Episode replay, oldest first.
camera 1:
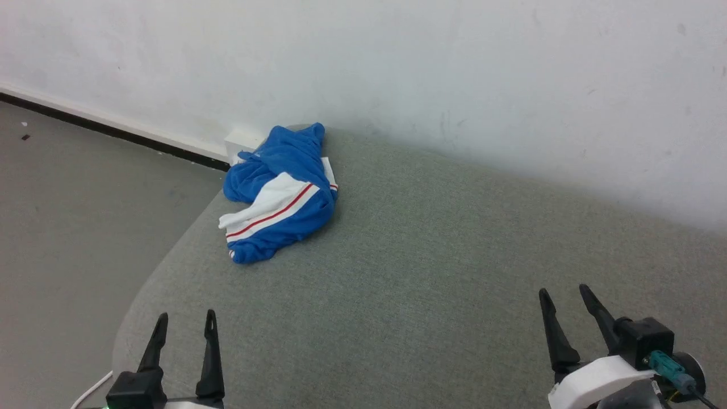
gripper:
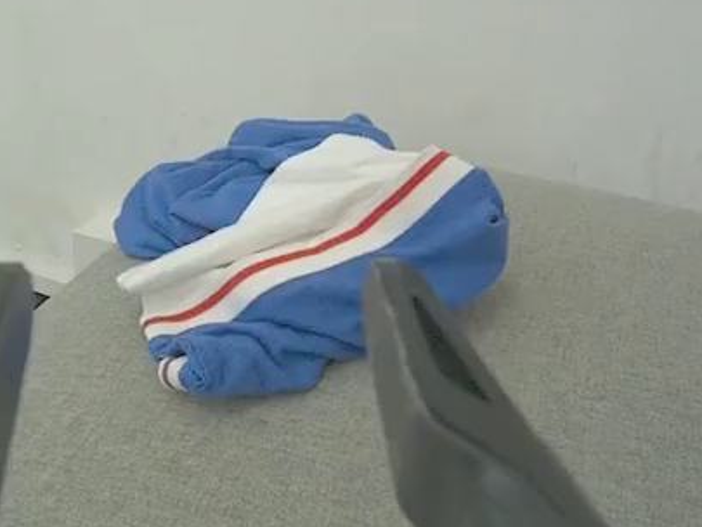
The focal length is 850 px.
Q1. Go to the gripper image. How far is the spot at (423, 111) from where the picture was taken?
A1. 29.0 in.

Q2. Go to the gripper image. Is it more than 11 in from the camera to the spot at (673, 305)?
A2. Yes.

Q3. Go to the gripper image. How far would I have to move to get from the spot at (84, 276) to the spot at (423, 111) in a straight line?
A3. 14.9 in.

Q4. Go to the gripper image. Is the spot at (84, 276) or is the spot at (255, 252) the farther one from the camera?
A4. The spot at (84, 276).

